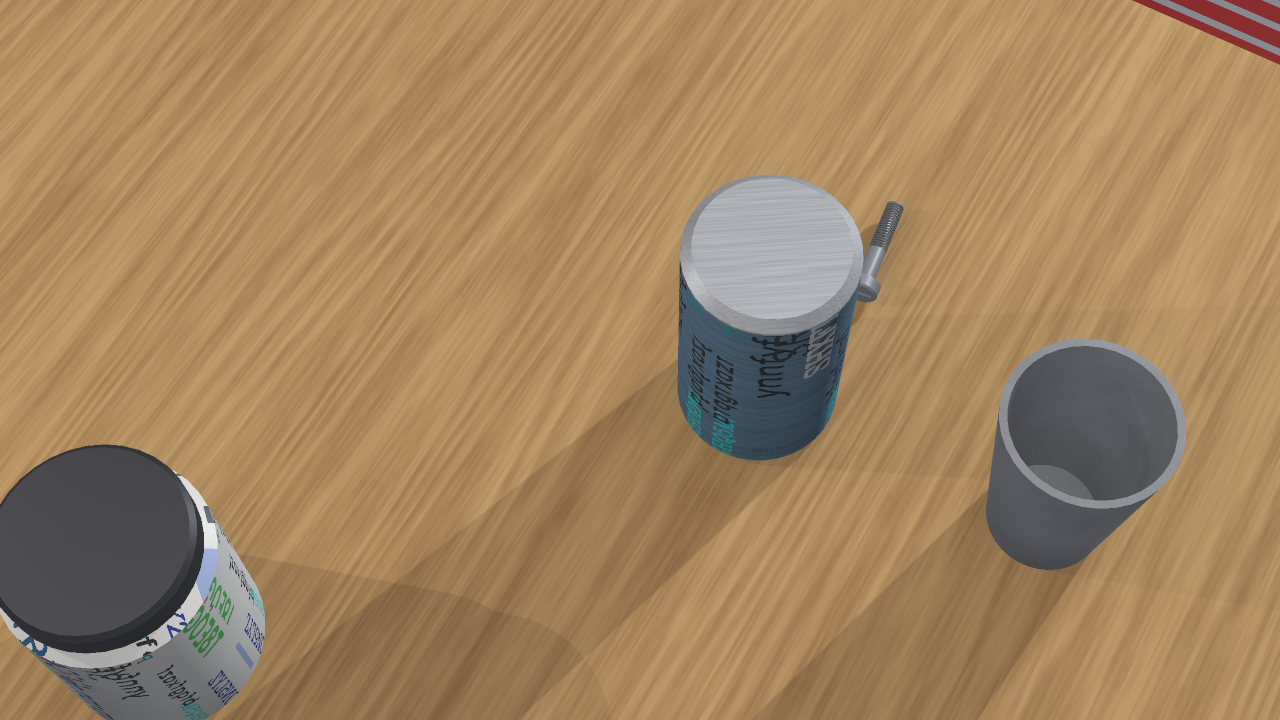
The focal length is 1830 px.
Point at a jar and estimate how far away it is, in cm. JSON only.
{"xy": [127, 586], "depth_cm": 61.1}
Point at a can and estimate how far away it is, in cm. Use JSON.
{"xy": [765, 314], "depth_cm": 64.1}
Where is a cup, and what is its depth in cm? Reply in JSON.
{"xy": [1079, 448], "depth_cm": 72.5}
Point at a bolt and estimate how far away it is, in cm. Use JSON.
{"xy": [878, 252], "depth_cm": 77.8}
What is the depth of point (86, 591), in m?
0.611
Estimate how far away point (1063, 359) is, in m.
0.674
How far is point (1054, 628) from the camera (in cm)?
71.6
